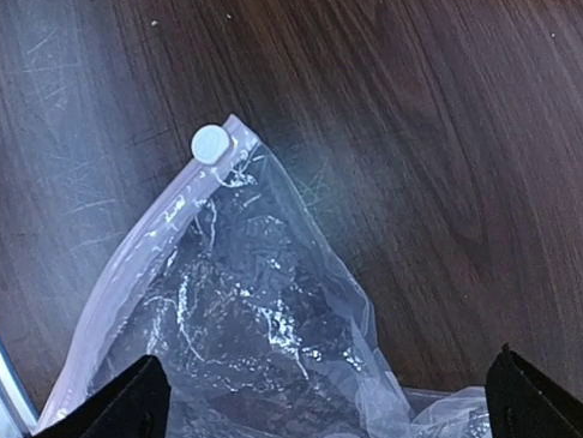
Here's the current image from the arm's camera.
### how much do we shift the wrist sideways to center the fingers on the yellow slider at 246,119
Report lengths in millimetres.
yellow slider not visible

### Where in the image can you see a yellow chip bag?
not visible

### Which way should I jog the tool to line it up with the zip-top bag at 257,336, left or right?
left

